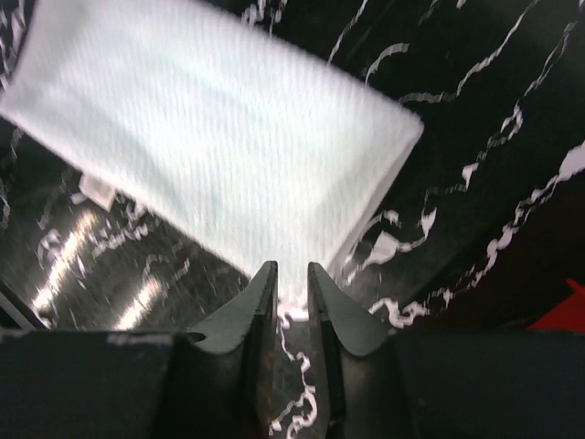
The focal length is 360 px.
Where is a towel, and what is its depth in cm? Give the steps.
Position in the image: (257, 146)
Endpoints: (144, 205), (254, 29)
Size in the image = sqrt((254 - 144)^2 + (205 - 29)^2) = 208 px
Real size ≈ 12.7 cm
Depth = focal length * real size / size in the image = 360 * 12.7 / 208 = 22.0 cm
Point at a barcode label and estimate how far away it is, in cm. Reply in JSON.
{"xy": [98, 191], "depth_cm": 26.7}
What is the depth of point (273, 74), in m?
0.20
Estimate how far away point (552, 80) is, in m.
0.17
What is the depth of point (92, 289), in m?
0.29
